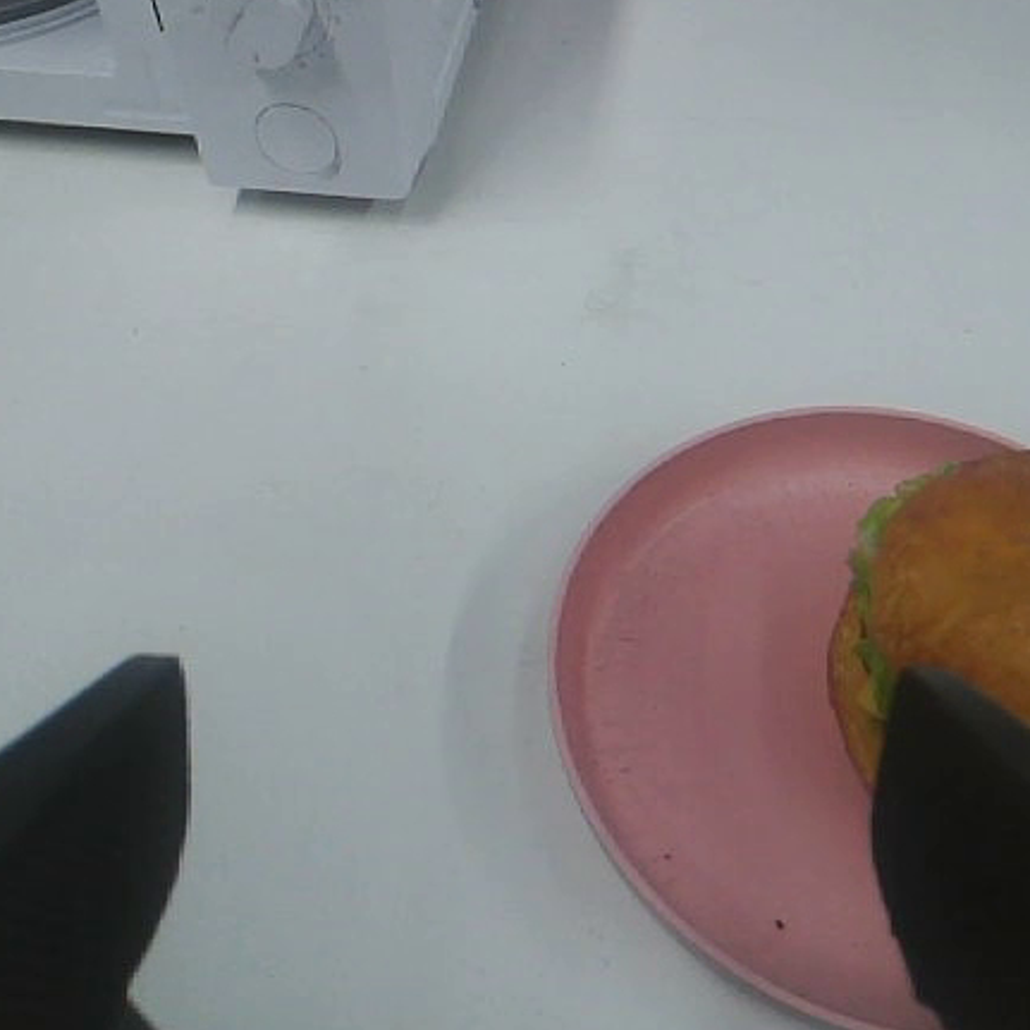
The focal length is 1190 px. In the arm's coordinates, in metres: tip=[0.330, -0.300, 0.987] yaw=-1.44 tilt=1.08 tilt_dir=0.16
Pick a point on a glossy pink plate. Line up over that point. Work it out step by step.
Glossy pink plate: pixel (699, 670)
Spot straight below the gripper: below the picture
Gap right in the picture ≈ 0.039 m
Gap up in the picture ≈ 0.146 m
Picture right, in the arm's axes = (cos(yaw), sin(yaw)) = (cos(-1.44), sin(-1.44)) = (0.130, -0.991)
Picture up, in the arm's axes = (-sin(yaw), cos(yaw)) = (0.991, 0.130)
Move = gap right · picture right + gap up · picture up = 0.039 · (0.130, -0.991) + 0.146 · (0.991, 0.130) = (0.150, -0.020) m
New position = tip + move = (0.330, -0.300) + (0.150, -0.020) = (0.480, -0.320) m
Distance to move = √(0.150² + (-0.020)²) = 0.151 m
Already lined up (within 0.02 m)? 0.151 ≥ 0.02, so no
